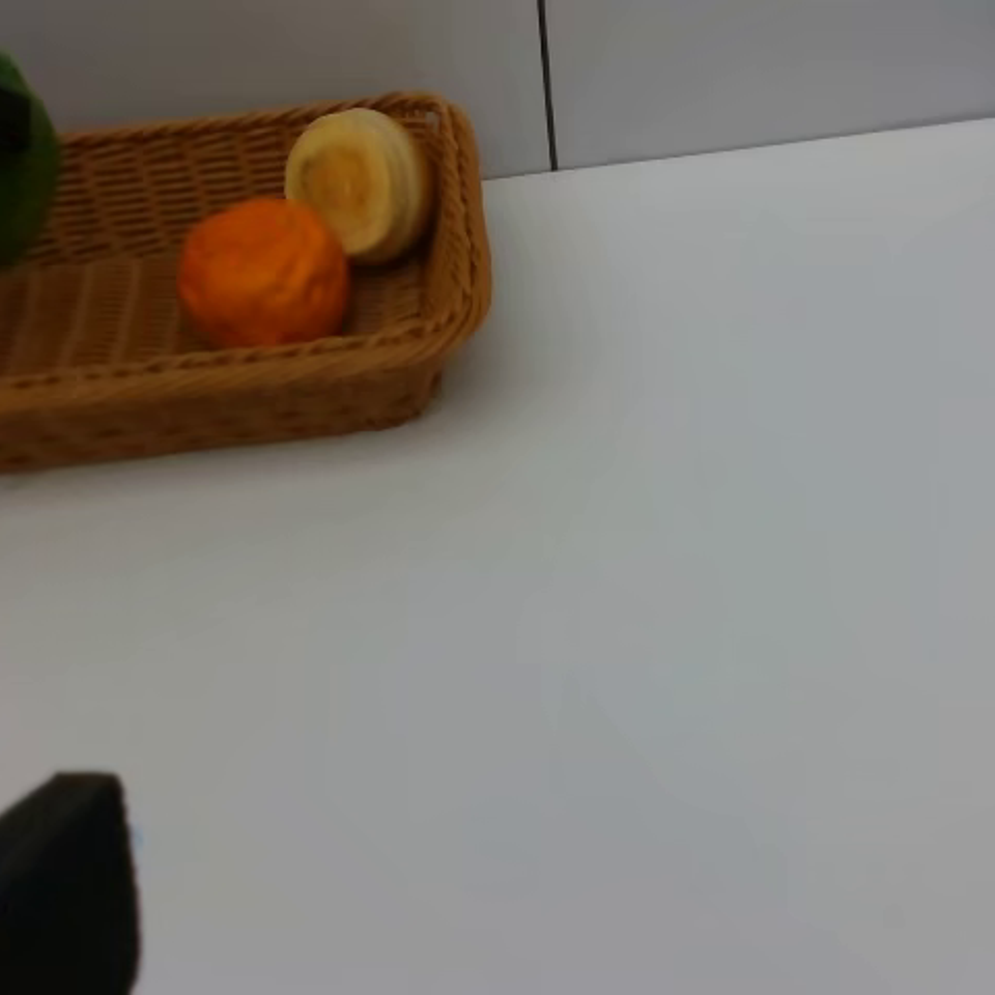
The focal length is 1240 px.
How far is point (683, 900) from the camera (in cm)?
38.6
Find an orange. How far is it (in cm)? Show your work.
Location: (262, 274)
Endpoints: (179, 272), (347, 272)
Size in pixels = 347 - 179 = 168 px
Real size ~ 7.1 cm
Distance = focal length * real size / size in pixels = 1240 * 7.1 / 168 = 52.4 cm
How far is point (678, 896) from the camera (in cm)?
38.7
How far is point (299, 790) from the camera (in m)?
0.424
